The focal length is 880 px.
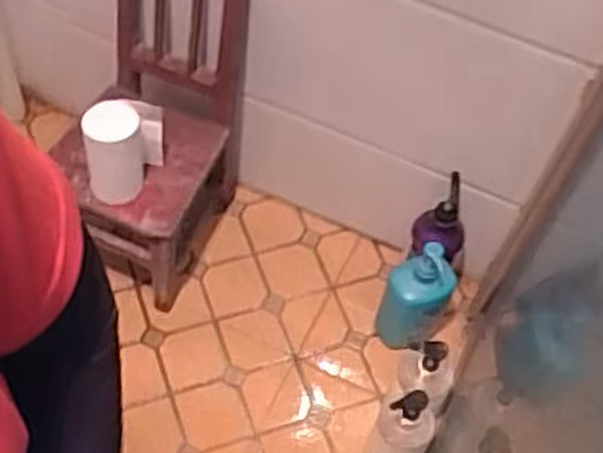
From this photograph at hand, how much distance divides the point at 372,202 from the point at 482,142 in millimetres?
269

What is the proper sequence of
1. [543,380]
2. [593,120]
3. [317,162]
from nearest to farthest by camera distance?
[593,120], [543,380], [317,162]

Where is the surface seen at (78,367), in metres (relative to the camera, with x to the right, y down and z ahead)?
(-0.098, 0.062, 0.378)

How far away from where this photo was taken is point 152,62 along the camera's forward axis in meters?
1.385

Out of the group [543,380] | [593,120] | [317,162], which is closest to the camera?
[593,120]

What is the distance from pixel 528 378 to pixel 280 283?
442 millimetres

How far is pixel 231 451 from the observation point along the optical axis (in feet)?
4.468

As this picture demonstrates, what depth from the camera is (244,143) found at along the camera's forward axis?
1.591 m

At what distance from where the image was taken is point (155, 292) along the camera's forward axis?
1.499 meters

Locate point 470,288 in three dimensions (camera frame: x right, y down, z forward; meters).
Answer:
(0.296, 0.109, 1.556)

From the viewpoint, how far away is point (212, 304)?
1508 millimetres

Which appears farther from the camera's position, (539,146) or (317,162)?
(317,162)

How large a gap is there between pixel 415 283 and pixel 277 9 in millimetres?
463

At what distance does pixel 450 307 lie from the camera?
1.553 metres

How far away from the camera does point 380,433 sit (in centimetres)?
124.4

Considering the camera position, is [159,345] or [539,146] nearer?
[539,146]

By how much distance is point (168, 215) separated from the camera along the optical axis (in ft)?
4.249

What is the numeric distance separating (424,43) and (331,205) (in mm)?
443

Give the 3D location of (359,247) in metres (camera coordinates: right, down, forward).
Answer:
(0.104, 0.038, 1.583)

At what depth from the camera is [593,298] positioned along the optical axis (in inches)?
53.54

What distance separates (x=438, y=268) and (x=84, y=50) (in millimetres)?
698

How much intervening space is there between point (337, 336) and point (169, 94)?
1.620 ft
